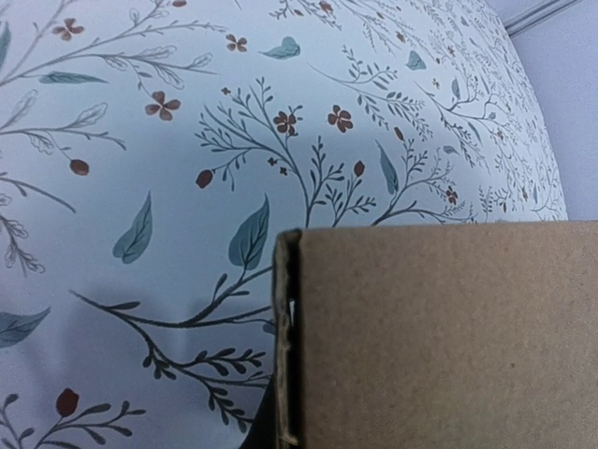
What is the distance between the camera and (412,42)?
234 millimetres

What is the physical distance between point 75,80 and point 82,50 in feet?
0.055

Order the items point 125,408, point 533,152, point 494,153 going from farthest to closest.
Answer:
point 533,152
point 494,153
point 125,408

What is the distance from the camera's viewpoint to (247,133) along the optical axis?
0.444 ft

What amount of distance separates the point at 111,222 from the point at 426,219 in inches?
6.76

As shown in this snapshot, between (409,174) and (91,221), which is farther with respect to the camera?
(409,174)

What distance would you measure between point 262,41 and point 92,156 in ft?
0.344

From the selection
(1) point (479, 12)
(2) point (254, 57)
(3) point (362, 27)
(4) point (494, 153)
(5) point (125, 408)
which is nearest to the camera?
(5) point (125, 408)

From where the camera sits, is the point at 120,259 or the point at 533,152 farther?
the point at 533,152

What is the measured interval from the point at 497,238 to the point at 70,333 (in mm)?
123

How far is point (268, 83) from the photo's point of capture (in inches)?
5.76

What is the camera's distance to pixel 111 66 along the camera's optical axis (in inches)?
4.22

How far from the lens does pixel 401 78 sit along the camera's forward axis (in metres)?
0.209

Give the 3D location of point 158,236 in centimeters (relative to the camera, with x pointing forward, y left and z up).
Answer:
(10.9, 5.1, -0.4)

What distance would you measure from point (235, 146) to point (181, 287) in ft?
0.205

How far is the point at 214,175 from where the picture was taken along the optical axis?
4.89 inches

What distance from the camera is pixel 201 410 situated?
10.3 centimetres

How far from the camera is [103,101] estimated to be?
104mm

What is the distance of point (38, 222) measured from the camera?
0.086 m

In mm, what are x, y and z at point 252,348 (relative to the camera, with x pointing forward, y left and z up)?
(119, 18, -49)

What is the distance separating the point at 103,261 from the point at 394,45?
0.242m

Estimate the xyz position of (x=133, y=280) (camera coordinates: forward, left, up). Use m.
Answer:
(0.101, 0.058, -0.020)

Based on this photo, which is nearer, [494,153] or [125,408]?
[125,408]
